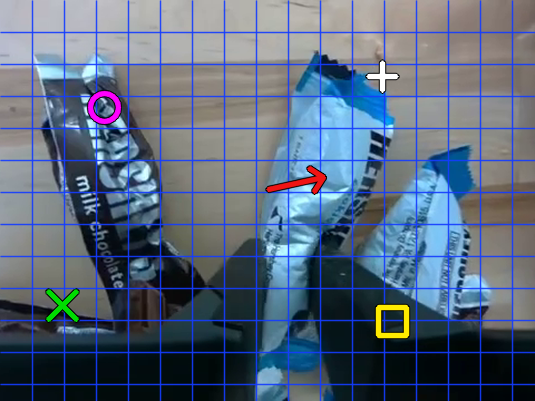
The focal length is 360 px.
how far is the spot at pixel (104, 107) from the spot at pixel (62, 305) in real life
approx. 57mm
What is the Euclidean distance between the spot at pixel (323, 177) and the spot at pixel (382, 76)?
approx. 44mm
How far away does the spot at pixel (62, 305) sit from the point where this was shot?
approx. 101mm
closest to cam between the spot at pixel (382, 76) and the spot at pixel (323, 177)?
the spot at pixel (323, 177)
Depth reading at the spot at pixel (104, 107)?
approx. 86mm
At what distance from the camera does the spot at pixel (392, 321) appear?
approx. 61mm
